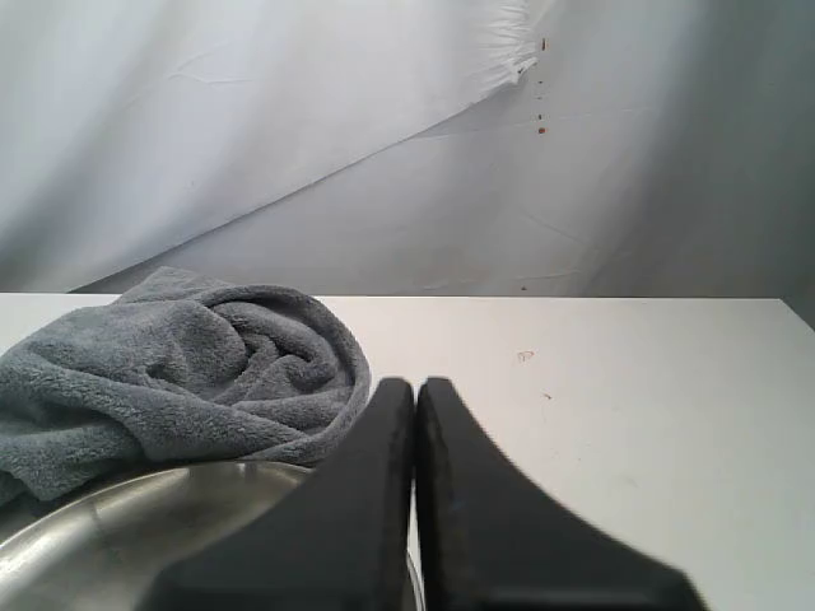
Compared with the towel located at (178, 369), the jaws are further to the right in the image.
the on-screen vertical direction for getting the plate located at (154, 533) to the towel located at (178, 369) is up
Centring the plate located at (154, 533) horizontally in the photo means moving it to the right.
